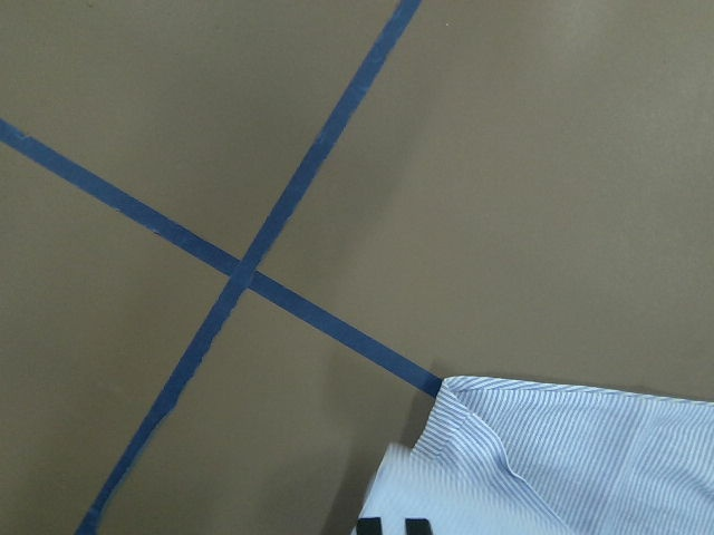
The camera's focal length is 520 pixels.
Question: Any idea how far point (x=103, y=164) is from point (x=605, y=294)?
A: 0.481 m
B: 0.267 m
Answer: B

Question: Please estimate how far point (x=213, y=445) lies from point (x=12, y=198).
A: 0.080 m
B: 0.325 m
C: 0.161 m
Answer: C

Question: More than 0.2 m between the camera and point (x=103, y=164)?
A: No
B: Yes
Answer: B

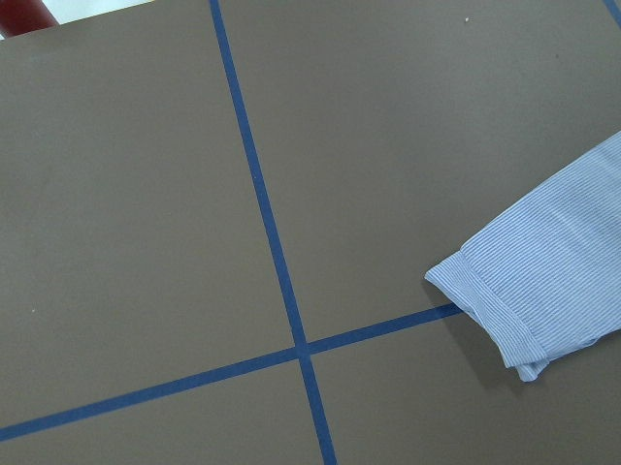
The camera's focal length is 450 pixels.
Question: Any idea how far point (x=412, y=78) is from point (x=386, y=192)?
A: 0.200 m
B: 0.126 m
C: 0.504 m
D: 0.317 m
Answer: B

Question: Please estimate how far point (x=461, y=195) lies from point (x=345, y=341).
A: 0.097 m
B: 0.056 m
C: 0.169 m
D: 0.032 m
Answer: C

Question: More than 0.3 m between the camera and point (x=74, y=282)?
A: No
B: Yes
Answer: B

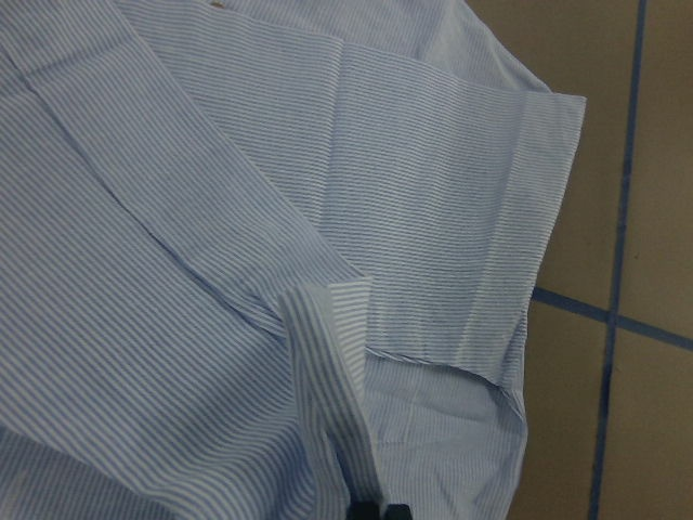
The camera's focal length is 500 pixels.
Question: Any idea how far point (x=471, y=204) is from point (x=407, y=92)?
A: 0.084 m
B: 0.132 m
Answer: A

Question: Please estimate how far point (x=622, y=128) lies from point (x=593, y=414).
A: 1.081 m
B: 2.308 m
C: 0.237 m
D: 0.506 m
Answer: C

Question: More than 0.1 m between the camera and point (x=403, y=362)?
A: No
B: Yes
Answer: B

